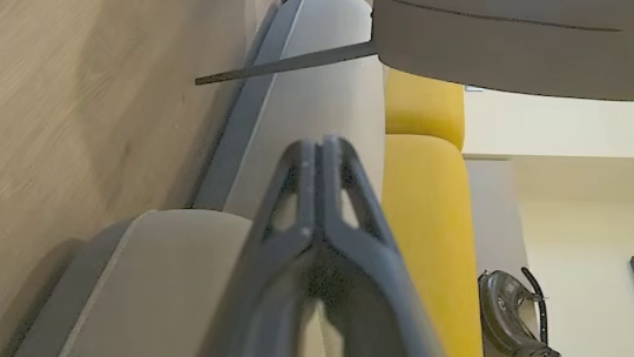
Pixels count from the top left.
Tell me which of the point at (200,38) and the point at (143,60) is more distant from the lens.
point at (200,38)
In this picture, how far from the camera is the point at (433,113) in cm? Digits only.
226
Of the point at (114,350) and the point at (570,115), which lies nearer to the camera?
point at (114,350)
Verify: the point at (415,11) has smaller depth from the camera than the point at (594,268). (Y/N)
Y
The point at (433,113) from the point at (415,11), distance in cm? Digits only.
125
